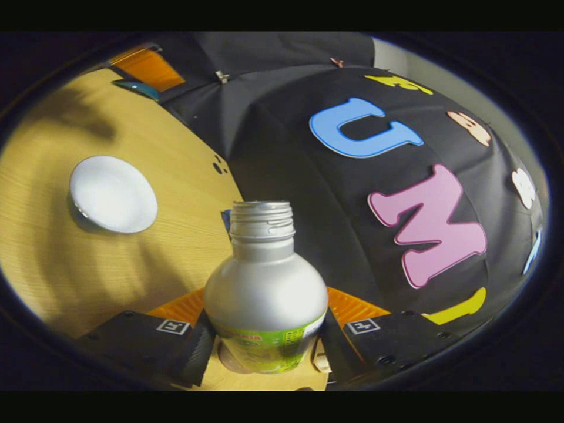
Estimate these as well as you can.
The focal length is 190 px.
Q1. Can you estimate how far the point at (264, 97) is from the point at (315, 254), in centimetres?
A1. 74.6 centimetres

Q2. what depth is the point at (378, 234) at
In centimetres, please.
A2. 47.2 centimetres

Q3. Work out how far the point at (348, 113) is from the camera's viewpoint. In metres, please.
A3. 0.610 metres

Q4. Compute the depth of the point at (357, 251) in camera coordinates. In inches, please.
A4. 19.1 inches

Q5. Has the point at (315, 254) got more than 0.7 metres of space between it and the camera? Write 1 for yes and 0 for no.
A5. 0

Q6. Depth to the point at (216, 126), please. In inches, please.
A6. 28.7 inches

